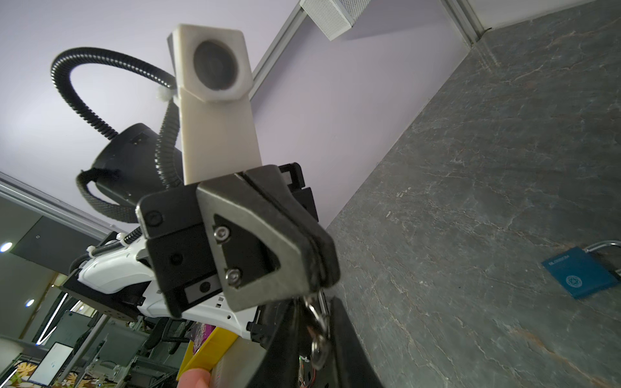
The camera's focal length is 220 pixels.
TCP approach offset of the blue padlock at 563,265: 10.0cm
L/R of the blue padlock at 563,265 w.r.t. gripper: right
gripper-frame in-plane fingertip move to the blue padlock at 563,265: right 25.7cm; down 8.0cm
